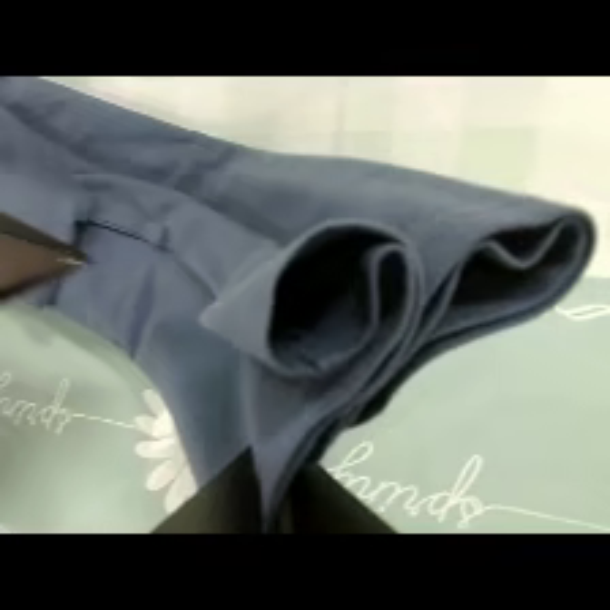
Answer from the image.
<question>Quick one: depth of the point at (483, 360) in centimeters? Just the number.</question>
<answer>35.8</answer>
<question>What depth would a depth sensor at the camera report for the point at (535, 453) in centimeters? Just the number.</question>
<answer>35.0</answer>
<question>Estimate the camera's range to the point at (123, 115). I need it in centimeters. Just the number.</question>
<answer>44.4</answer>
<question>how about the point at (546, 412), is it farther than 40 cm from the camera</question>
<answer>No.</answer>
